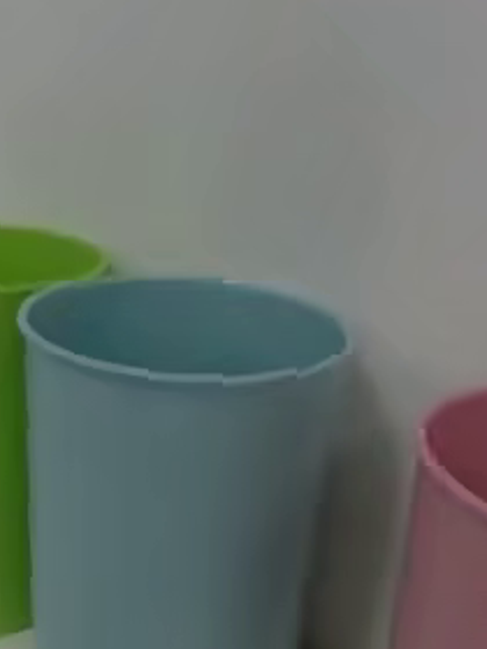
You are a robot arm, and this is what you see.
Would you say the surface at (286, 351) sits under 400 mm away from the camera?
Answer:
no
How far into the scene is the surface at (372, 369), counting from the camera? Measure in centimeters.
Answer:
About 49.1 cm.
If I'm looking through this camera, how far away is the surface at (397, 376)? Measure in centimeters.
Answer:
48.2 cm or so.
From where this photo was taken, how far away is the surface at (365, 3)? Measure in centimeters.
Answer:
Roughly 45.3 cm from the viewpoint.
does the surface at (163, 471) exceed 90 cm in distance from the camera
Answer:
no
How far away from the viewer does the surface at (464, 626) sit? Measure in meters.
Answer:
Depth: 0.311 m.
